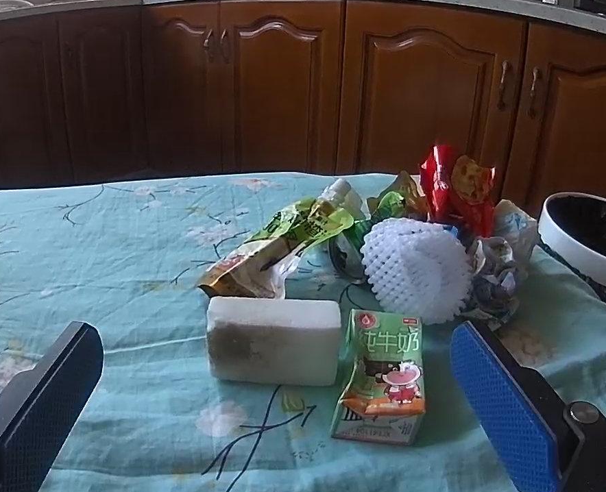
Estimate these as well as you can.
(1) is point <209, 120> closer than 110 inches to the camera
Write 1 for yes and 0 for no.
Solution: 1
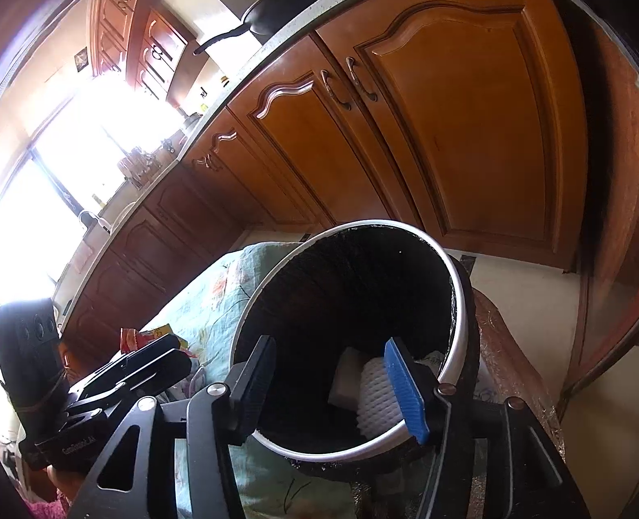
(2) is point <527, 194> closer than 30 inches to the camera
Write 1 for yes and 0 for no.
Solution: 1
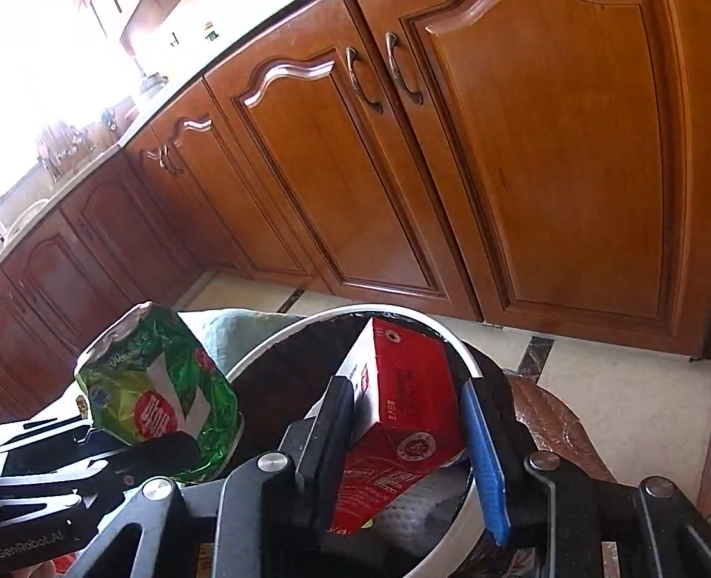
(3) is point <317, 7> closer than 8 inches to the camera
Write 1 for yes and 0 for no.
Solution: 0
